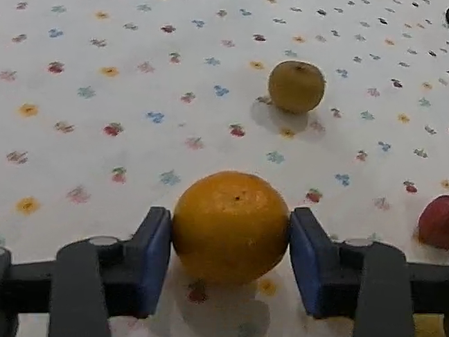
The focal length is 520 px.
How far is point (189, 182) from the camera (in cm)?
20.4
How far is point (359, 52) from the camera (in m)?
0.332
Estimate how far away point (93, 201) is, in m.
0.183
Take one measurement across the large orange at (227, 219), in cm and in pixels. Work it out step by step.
True size ≈ 3.4 cm
Endpoints: (214, 173), (247, 284)
Size in the image = √((247 - 214)² + (284 - 173)²) = 116 px
